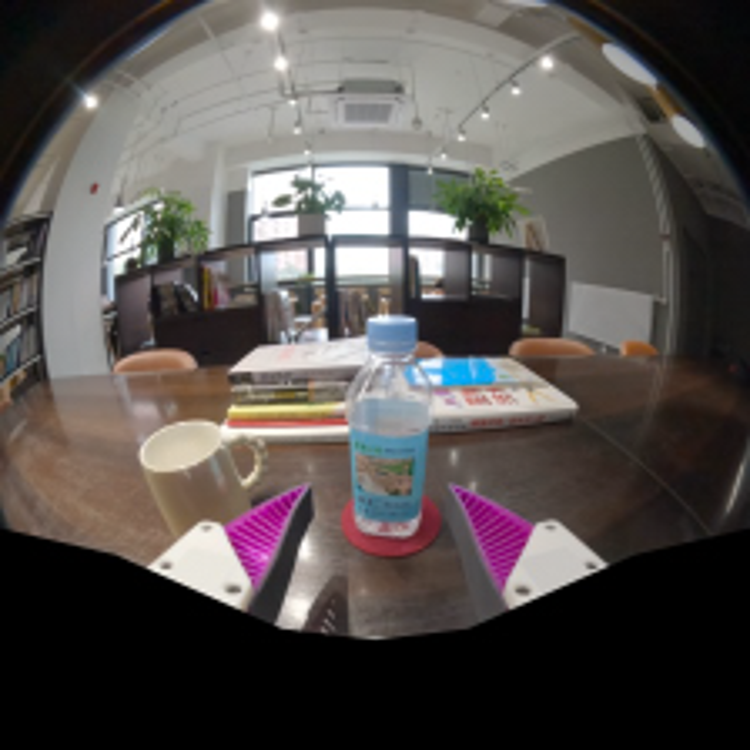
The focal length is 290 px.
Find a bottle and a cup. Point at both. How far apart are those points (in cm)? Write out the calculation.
Bottle: at (390, 400), depth ~ 17.6 cm
Cup: at (192, 473), depth ~ 16.6 cm
Offset in the image plane ~ 14.7 cm
Depth offset = 17.6 - 16.6 = 1.0 cm
Straight-line distance = sqrt(offset in the image plane**2 + depth offset**2) = sqrt(14.7**2 + 1.0**2) = 14.7 cm
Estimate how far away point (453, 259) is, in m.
1.656
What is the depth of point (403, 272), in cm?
145.3
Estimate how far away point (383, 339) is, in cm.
17.0
